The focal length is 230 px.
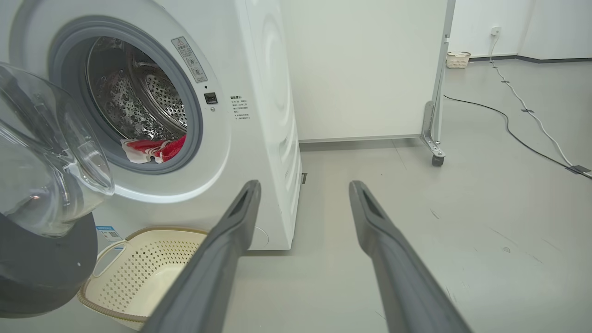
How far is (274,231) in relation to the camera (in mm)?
606

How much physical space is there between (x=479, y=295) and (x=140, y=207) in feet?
2.79

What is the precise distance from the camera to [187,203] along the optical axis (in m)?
0.57

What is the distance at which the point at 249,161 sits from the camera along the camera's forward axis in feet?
1.59

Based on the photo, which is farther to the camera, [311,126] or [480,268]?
[311,126]

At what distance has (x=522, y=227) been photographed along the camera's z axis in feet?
2.04

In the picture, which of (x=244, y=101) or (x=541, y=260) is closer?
(x=244, y=101)

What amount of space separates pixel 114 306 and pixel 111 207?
9.84 inches

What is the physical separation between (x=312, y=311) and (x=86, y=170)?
1.683 feet

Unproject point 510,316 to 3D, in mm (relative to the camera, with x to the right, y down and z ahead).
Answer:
(452, 277, 447)

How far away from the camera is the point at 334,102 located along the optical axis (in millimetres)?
975

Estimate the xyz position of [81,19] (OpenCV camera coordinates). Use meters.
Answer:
(-0.377, -0.292, 0.375)

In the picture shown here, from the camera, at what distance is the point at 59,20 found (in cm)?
37.7

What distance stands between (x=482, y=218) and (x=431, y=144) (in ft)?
1.33

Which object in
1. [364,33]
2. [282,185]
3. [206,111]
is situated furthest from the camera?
[364,33]

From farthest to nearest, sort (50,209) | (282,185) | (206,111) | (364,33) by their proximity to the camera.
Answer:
(364,33) > (282,185) > (206,111) > (50,209)

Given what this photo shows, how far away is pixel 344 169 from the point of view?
1.00 metres

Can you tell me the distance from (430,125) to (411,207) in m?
0.46

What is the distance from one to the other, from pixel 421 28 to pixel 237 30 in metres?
0.78

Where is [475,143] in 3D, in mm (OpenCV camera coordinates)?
(851, -195, 1043)

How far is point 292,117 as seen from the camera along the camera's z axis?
803mm

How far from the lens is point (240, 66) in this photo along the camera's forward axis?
1.277 feet

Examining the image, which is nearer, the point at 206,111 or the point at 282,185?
the point at 206,111
